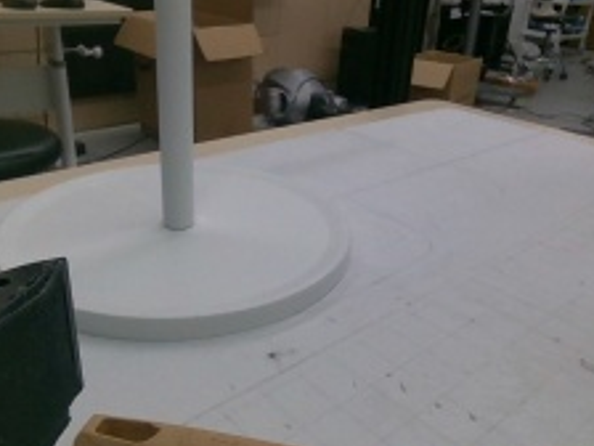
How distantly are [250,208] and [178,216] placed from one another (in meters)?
0.06

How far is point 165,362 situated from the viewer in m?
0.24

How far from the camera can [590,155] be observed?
0.59 meters

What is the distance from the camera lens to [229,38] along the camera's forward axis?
219.1 centimetres

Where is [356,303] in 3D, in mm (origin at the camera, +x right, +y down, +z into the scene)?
(31, 42, 298)

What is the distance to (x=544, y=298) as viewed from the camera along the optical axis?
1.041 ft

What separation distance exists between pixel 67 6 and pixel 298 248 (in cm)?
143.7

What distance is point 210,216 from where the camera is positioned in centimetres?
36.0

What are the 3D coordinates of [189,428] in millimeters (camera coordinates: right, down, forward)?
(-36, 70, 191)

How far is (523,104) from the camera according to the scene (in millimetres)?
3757

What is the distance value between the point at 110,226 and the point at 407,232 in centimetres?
19.0

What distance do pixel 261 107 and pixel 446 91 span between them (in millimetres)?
877

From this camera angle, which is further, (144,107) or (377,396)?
(144,107)

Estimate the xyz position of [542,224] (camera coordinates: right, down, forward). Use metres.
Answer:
(0.177, 0.001, 0.416)

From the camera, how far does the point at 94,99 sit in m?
2.65

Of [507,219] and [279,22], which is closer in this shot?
[507,219]

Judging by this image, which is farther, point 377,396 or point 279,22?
point 279,22

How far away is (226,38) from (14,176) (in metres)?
1.27

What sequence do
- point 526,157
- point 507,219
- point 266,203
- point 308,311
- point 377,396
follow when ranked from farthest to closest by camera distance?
point 526,157 > point 507,219 > point 266,203 > point 308,311 > point 377,396

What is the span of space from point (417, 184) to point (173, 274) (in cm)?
25.4

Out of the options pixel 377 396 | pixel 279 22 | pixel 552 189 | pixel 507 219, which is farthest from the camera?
pixel 279 22

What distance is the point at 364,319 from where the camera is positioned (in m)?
0.28

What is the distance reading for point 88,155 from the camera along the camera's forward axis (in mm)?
2369
